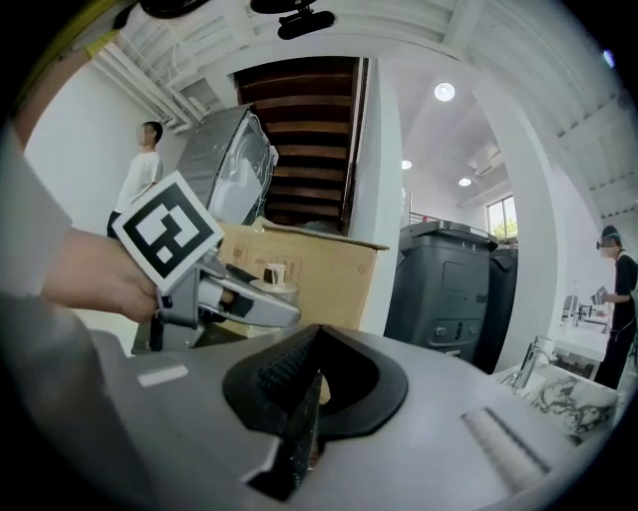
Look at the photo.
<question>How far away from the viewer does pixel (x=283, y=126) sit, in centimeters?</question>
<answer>approx. 134.7 cm</answer>
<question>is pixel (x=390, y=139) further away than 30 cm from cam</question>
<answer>yep</answer>
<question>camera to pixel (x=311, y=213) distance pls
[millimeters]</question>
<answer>approx. 2179 mm</answer>
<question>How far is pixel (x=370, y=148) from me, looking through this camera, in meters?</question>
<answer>approx. 0.867 m</answer>
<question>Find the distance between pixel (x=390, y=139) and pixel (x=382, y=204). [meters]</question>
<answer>approx. 0.328 m</answer>
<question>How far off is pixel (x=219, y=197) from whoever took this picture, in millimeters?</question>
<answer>approx. 685 mm</answer>
